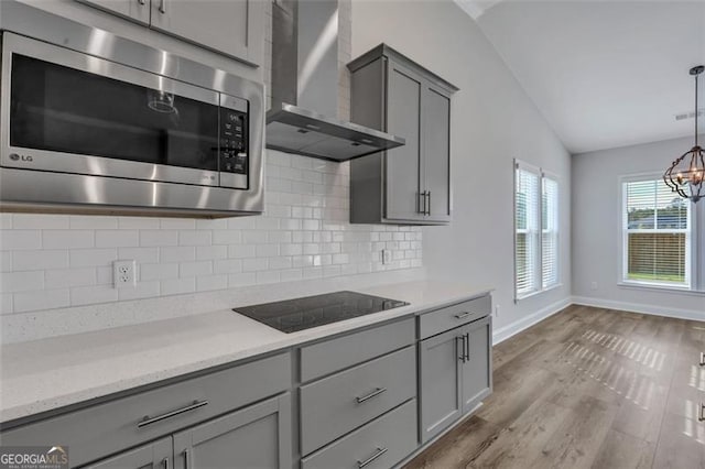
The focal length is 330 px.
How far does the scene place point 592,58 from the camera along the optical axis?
377 cm

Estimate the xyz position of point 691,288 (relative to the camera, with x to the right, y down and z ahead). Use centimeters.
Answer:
(505, 81, 495)

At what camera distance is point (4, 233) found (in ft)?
3.84

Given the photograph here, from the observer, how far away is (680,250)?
16.6 ft

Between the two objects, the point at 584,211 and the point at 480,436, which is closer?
the point at 480,436

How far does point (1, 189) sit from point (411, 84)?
212 cm

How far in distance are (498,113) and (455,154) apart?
3.91 feet

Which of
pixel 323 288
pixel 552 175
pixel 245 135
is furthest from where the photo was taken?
pixel 552 175

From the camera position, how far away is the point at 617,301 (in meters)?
5.61

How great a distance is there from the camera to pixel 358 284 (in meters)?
2.33

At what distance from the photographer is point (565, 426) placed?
229 centimetres

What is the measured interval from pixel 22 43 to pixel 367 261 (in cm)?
196

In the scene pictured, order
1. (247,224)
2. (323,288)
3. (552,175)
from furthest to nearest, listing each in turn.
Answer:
1. (552,175)
2. (323,288)
3. (247,224)

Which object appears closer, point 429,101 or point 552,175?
point 429,101

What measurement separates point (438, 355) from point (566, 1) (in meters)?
3.58

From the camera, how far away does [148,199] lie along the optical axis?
1106 mm

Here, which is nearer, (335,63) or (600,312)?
(335,63)

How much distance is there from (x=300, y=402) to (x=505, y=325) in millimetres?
3448

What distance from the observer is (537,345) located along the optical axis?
3896mm

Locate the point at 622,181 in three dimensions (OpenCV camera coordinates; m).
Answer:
(4.52, -0.89, 5.55)

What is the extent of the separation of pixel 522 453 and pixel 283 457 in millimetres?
1584

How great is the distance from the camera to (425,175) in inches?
94.6

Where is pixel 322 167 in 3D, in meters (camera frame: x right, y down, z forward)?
(-0.20, -0.43, 2.16)
